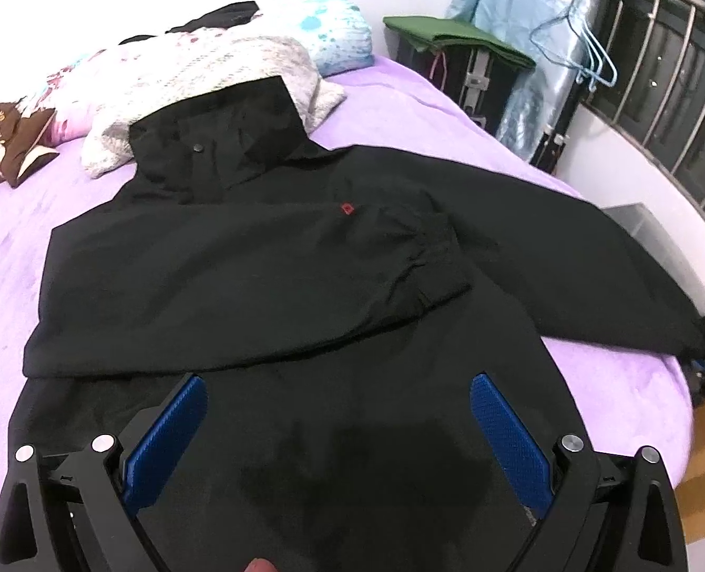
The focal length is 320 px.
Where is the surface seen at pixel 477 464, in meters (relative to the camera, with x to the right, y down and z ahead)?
(0.101, 0.139, 0.217)

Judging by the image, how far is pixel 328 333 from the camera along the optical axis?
27.6 centimetres

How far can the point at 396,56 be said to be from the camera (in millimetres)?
1047

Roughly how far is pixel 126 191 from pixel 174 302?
0.24 meters

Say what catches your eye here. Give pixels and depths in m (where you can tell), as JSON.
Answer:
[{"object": "large black jacket", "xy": [289, 263], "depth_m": 0.314}, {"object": "railing", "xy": [683, 79]}, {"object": "brown cloth", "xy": [0, 142]}, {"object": "dark suitcase", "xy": [468, 69], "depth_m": 0.725}, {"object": "white knit blanket", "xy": [215, 69], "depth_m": 0.428}]

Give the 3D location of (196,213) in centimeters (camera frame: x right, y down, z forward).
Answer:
(-18.1, -8.6, 34.4)

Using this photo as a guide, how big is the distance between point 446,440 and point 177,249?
31.6cm

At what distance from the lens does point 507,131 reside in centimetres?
89.8

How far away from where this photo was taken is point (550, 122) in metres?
0.76

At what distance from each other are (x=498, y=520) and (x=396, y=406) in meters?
0.13

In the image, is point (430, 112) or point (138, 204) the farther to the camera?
point (430, 112)

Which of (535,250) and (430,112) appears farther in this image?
(430,112)

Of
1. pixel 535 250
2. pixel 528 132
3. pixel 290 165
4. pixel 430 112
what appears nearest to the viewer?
pixel 535 250

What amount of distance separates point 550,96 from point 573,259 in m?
0.75

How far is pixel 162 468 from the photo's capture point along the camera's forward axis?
0.07 m

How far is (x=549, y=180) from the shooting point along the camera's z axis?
427mm

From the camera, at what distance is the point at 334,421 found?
0.804 feet

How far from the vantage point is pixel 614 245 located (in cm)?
31.4
